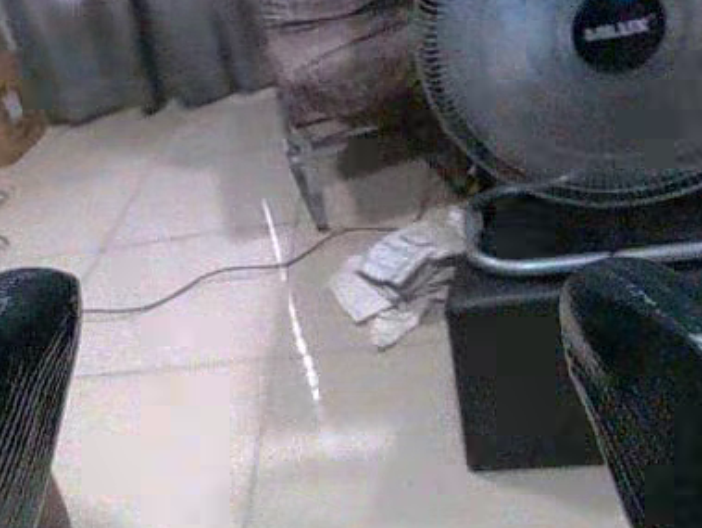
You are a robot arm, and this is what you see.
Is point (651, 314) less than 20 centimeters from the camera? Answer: Yep
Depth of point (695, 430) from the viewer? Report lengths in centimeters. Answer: 7.8 centimeters
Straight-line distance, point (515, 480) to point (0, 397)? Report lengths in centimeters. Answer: 108.4 centimeters
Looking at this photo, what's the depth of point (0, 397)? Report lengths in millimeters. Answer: 69 millimeters
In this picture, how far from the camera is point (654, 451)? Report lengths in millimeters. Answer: 85 millimeters
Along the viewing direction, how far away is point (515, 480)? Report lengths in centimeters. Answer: 108.5 centimeters
